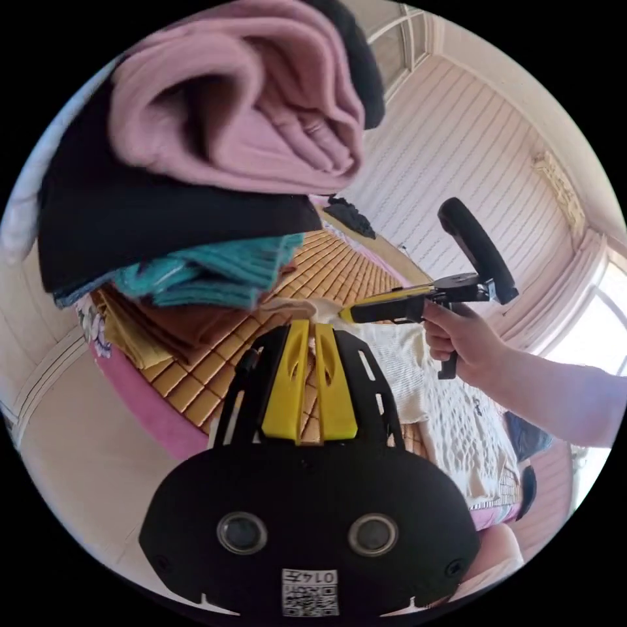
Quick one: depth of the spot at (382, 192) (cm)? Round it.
The spot at (382, 192) lies at roughly 145 centimeters from the camera.

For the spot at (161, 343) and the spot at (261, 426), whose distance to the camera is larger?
Of the spot at (161, 343) and the spot at (261, 426), the one sitting further away is the spot at (161, 343).

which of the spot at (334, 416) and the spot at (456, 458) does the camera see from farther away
Given the spot at (334, 416) and the spot at (456, 458), the farther one from the lens is the spot at (456, 458).

